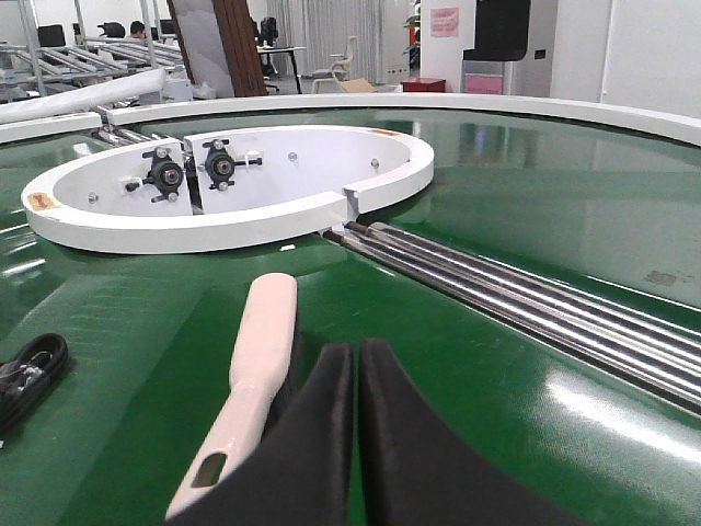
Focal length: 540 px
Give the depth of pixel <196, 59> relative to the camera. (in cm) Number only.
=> 224.4
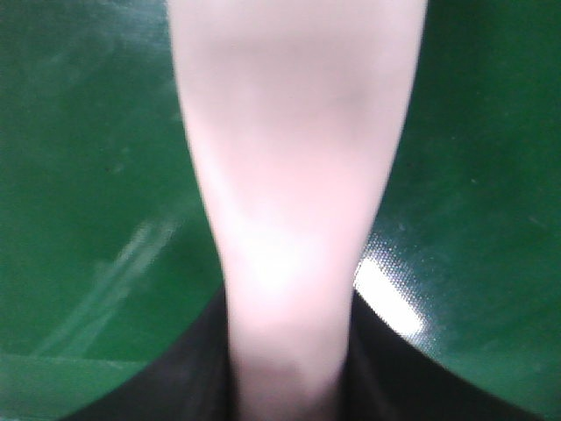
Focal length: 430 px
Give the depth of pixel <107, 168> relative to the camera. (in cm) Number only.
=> 15.2
